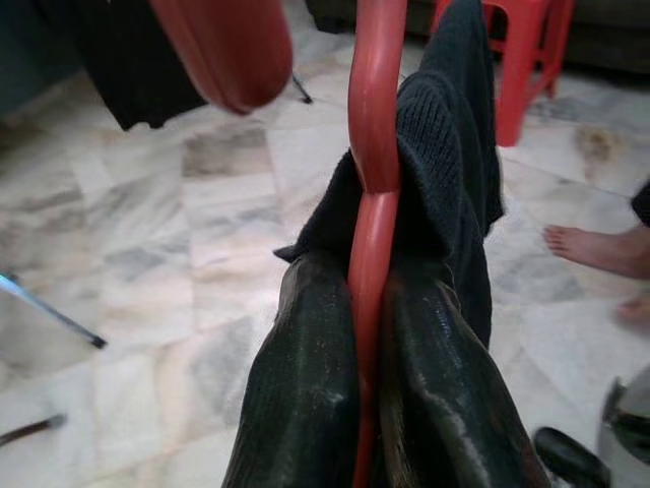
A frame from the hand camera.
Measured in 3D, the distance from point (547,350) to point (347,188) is 93.6 centimetres.
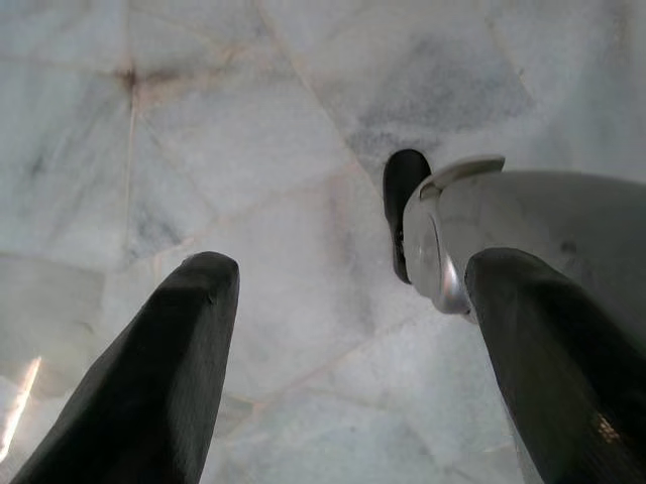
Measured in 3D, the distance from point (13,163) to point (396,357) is 68.8 centimetres.
